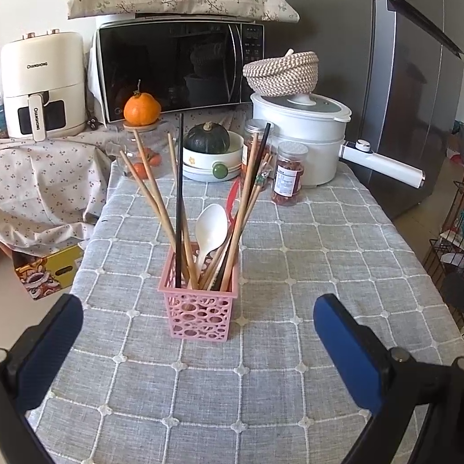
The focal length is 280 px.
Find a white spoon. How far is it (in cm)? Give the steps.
Position in the image: (211, 229)
Edge pixels: (199, 264), (219, 204)
Apparent size = √((219 - 199)² + (264 - 204)²) = 63 px
Actual size ≈ 7.0 cm
Depth = focal length × actual size / apparent size = 280 × 7.0 / 63 = 31.1 cm
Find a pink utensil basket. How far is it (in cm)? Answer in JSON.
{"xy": [199, 306], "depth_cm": 27.1}
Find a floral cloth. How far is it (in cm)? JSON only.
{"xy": [30, 188], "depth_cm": 60.6}
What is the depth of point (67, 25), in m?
0.658
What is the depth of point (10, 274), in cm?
78.5
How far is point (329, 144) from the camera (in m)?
0.512
